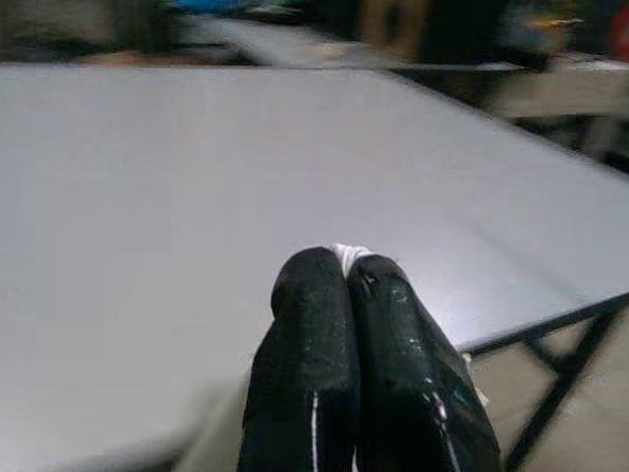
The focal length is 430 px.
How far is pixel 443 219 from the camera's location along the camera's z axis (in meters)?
0.381

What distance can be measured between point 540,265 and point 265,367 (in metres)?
0.338

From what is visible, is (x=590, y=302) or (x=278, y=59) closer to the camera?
(x=590, y=302)

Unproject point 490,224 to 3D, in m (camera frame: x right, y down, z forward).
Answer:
(0.157, -0.010, 0.386)

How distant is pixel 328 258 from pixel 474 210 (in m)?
0.350

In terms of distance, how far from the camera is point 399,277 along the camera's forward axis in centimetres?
7.9

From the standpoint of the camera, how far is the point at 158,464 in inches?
6.93

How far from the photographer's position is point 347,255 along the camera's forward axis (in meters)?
0.094

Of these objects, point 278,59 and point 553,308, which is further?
point 278,59

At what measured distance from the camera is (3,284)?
0.239 meters

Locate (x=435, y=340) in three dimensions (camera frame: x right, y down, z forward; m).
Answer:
(0.019, 0.016, 0.066)

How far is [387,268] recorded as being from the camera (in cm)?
8.1

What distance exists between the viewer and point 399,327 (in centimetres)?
6.6

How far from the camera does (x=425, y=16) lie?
974 mm

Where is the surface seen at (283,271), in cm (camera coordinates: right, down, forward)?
(-0.6, 0.7, 8.4)

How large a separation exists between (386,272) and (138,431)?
0.152m

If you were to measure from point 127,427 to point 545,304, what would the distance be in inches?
10.79

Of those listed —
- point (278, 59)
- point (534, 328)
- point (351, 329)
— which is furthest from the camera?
point (278, 59)

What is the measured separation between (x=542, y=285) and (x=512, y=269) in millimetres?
24

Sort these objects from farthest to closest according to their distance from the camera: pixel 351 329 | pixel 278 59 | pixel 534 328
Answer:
pixel 278 59 → pixel 534 328 → pixel 351 329

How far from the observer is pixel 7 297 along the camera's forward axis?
0.762 ft

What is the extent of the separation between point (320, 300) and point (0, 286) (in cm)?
24.4
